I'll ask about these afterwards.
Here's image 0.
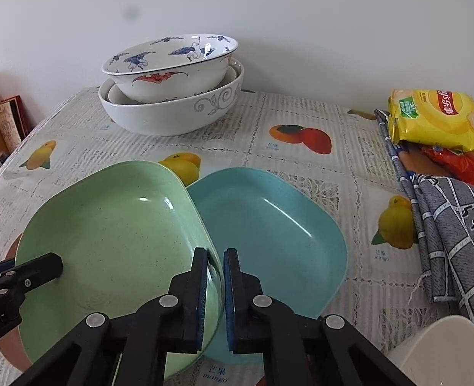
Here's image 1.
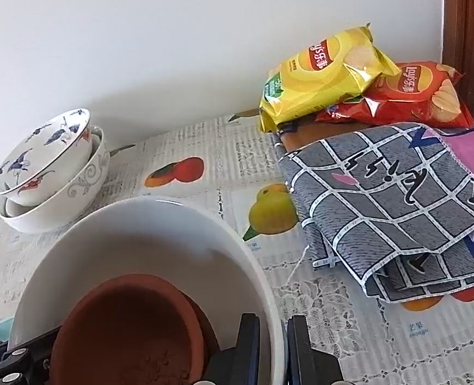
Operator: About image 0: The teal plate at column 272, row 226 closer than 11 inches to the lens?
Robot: yes
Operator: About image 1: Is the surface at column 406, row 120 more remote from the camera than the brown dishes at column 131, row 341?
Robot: yes
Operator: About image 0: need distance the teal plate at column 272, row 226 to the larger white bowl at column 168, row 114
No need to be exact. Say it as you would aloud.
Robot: six inches
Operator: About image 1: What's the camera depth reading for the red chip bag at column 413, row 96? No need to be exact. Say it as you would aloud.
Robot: fourteen inches
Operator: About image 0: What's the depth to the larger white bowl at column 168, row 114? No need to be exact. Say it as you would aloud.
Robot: nine inches
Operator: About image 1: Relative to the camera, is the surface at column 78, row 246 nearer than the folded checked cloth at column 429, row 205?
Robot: yes
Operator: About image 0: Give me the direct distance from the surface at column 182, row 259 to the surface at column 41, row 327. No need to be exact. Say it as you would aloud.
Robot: five inches
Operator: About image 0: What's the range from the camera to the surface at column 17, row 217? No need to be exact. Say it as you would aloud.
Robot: eight inches
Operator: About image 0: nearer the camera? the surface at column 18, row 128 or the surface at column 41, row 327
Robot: the surface at column 41, row 327
